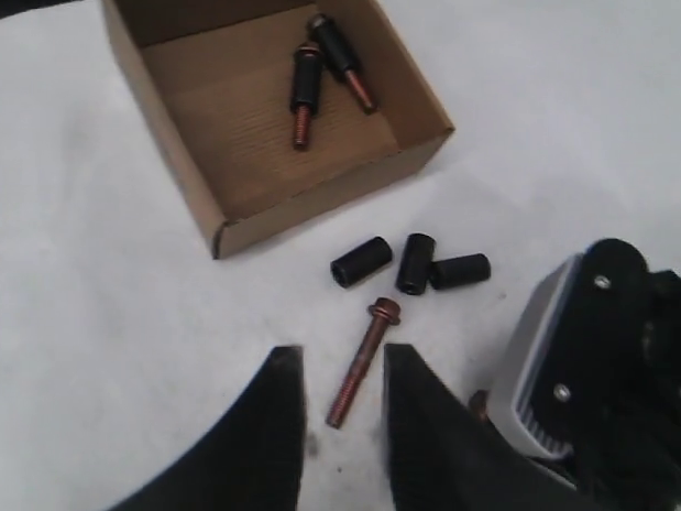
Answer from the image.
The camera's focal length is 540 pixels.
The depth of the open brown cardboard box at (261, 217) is 27.4 centimetres.
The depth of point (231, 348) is 28.8 centimetres.
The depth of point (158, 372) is 27.5 centimetres.
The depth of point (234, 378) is 28.3 centimetres.
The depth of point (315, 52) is 34.3 centimetres.
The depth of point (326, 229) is 32.4 centimetres.
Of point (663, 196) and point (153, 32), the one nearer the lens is point (153, 32).
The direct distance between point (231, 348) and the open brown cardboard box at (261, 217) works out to 7.1 centimetres.
